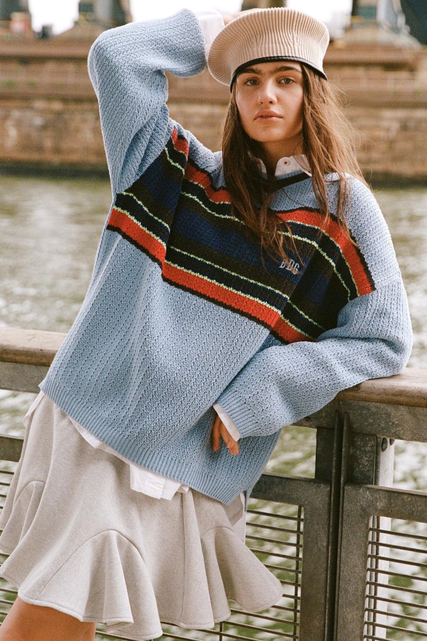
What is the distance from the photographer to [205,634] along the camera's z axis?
8.28 feet

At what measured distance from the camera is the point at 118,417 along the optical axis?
1417 millimetres

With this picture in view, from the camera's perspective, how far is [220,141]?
65.9 inches

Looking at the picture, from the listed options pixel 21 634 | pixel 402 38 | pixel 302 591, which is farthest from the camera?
pixel 402 38

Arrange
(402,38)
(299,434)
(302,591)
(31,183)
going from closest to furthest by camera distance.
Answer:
(302,591), (299,434), (31,183), (402,38)

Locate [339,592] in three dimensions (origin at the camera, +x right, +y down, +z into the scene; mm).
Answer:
(235, 506, 1558)

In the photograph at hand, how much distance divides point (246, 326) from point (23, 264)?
10220 millimetres

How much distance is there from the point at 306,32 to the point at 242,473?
79 cm

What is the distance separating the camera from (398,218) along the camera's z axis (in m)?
13.8

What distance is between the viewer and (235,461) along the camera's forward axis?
149cm

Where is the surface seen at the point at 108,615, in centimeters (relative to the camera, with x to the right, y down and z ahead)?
(-17, 47, 132)

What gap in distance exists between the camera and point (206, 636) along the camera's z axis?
2504mm

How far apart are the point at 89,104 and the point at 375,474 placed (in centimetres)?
2081

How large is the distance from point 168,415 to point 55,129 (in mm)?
21056

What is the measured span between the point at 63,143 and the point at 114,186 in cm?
2065

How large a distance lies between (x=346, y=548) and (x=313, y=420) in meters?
0.24

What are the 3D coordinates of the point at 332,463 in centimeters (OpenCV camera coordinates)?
(22, 26, 154)

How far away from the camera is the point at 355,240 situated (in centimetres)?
146

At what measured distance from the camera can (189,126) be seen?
2094cm

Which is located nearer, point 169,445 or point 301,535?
point 169,445

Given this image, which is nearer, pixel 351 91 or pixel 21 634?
pixel 21 634

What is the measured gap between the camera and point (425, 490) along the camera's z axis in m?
4.32

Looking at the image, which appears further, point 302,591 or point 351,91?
point 351,91
